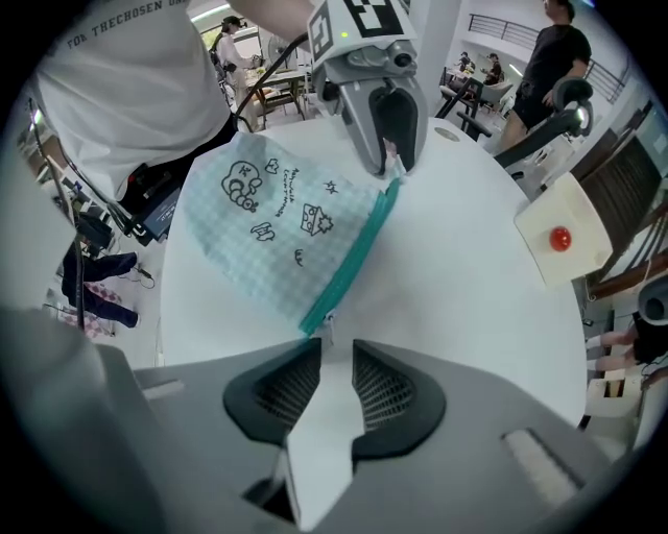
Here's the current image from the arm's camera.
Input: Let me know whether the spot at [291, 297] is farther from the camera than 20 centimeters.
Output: No.
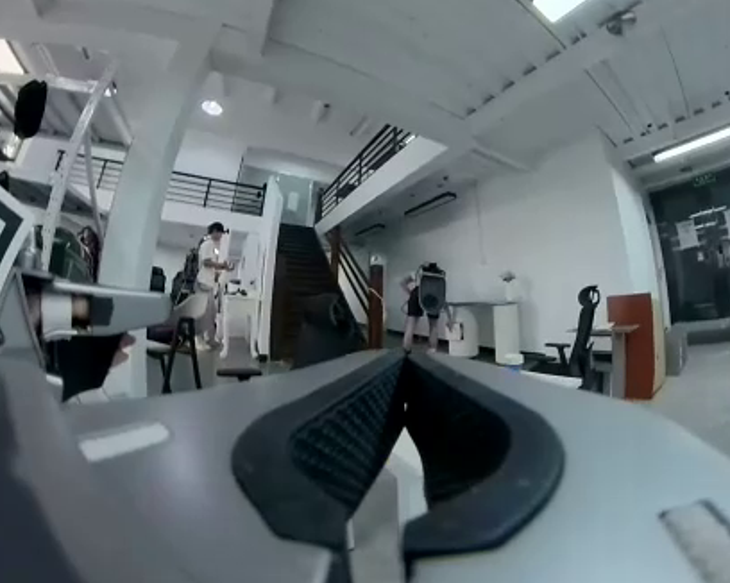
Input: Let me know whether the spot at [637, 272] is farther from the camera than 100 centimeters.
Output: Yes.
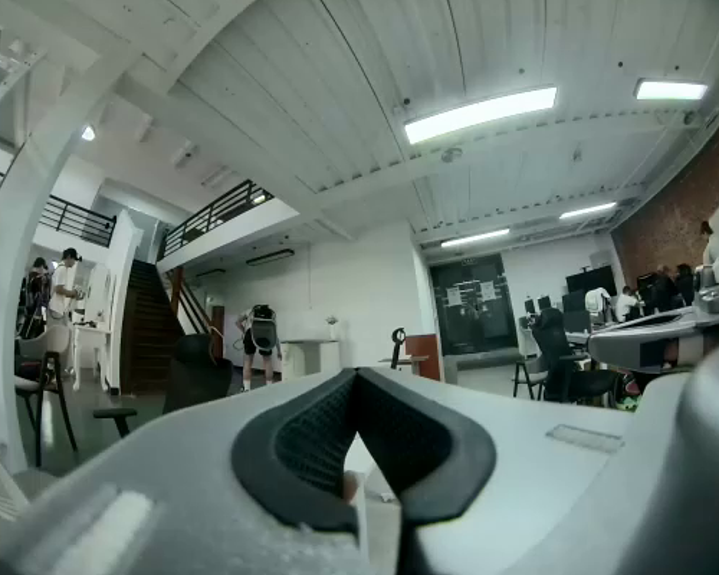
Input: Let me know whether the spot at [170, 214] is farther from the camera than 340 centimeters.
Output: Yes.
